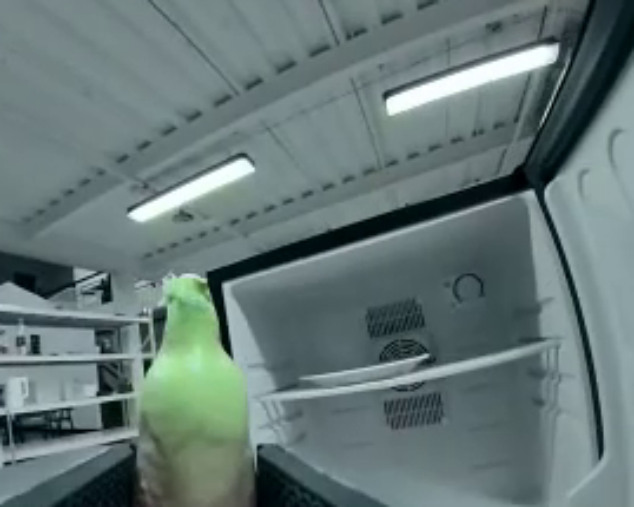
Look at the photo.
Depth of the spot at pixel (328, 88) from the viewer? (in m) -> The camera is separated from the spot at pixel (328, 88) by 2.541 m.
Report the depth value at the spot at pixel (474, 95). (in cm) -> The spot at pixel (474, 95) appears at a camera distance of 305.8 cm.
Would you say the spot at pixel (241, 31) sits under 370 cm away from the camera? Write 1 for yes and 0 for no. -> 1
